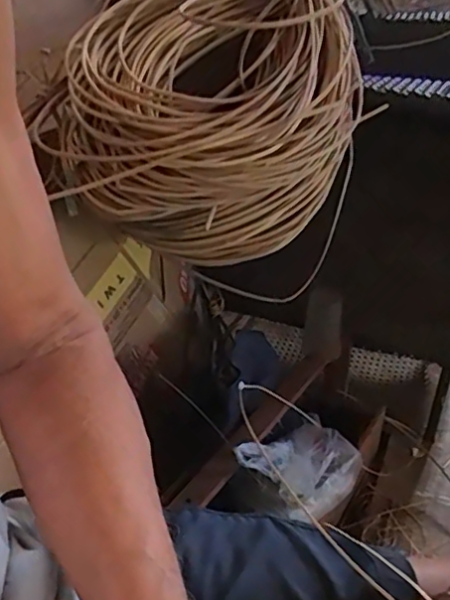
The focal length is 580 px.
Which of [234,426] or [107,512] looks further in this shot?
[234,426]

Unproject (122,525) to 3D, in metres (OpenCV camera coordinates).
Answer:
(-0.052, 0.115, 0.289)

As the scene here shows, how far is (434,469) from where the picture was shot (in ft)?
3.164

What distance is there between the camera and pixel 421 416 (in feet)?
3.817

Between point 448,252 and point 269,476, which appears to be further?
point 448,252

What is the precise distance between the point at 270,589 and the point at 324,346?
0.589 metres

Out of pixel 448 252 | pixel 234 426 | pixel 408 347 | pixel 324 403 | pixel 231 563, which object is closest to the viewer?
pixel 231 563

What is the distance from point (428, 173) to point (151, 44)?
15.31 inches

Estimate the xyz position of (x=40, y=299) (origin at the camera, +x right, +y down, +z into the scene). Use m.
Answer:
(-0.102, 0.001, 0.332)

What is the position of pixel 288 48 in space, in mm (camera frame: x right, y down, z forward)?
(76, -289, 702)

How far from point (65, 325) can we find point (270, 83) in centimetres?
33.4

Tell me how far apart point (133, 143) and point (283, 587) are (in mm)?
385

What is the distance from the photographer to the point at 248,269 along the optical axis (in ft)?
2.888

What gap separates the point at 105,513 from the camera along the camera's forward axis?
0.294 m

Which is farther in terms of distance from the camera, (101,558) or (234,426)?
(234,426)

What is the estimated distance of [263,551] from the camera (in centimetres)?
38.2

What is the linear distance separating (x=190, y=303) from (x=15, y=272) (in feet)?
2.335

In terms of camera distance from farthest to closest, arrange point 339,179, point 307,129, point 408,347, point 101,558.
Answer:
point 408,347, point 339,179, point 307,129, point 101,558

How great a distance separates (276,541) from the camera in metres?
0.397

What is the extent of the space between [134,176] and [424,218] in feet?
1.510

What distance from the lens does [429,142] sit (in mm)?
762

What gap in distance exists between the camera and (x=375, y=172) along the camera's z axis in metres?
0.835

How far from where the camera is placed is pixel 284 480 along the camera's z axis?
2.408 ft
